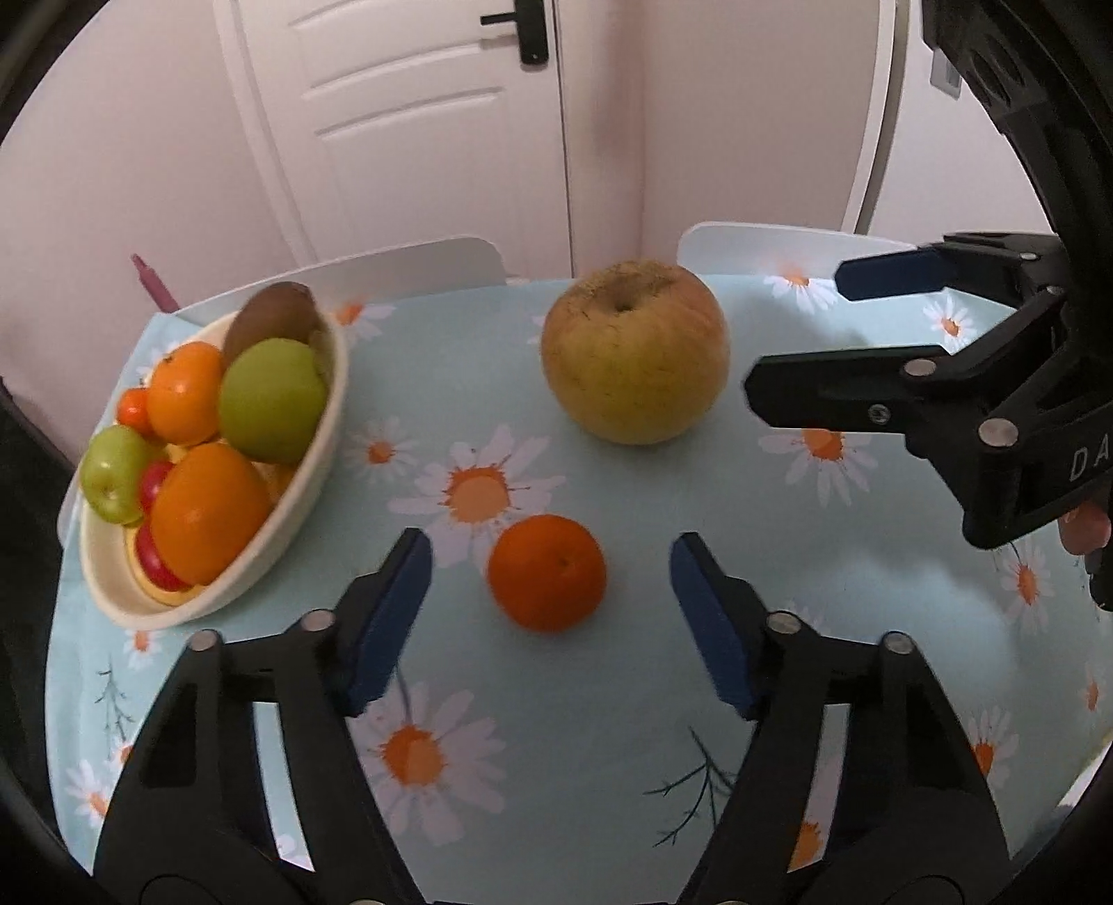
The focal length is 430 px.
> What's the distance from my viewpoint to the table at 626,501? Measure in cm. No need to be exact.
Estimated at 16 cm.
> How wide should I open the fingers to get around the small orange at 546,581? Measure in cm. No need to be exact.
Maybe 3 cm.
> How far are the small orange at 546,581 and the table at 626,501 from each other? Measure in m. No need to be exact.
Somewhere around 0.06 m.
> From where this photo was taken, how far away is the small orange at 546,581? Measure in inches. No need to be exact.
Its depth is about 4 in.
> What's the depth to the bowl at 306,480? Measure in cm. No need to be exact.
Estimated at 13 cm.
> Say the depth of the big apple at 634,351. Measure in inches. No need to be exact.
I'd estimate 5 in.
